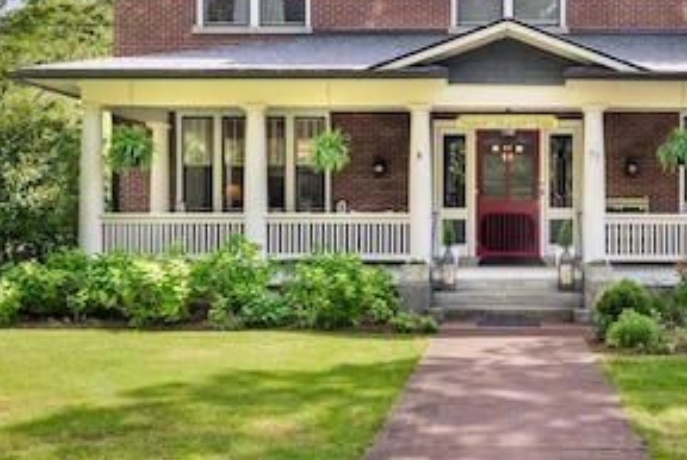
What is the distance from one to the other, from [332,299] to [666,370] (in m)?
4.98

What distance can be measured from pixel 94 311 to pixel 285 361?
4524mm

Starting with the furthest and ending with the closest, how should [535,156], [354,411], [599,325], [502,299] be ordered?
[535,156] → [502,299] → [599,325] → [354,411]

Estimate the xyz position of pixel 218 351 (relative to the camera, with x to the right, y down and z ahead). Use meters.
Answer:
(-1.41, 1.44, 9.97)

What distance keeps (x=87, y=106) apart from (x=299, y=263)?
4.54m

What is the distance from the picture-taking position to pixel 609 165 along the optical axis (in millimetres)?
14192

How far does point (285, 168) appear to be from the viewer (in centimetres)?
1560

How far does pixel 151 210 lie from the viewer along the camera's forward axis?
1607 centimetres

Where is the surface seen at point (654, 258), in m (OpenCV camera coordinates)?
(4.96, 0.47, 11.99)

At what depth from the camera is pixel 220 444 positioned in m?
6.17

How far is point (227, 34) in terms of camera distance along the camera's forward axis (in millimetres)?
15672

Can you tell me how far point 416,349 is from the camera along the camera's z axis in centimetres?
990

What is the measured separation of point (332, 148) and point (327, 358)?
4.57m

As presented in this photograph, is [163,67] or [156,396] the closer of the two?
[156,396]

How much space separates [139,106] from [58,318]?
3562mm

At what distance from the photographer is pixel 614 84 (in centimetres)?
1189

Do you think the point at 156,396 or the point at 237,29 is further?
the point at 237,29

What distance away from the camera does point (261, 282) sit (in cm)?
1223

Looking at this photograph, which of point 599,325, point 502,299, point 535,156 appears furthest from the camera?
point 535,156

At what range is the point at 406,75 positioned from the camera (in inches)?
483

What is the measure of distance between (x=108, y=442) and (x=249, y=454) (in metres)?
1.14

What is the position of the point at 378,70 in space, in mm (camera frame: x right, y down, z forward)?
(575, -2486, 12383)

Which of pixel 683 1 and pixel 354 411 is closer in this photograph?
pixel 354 411
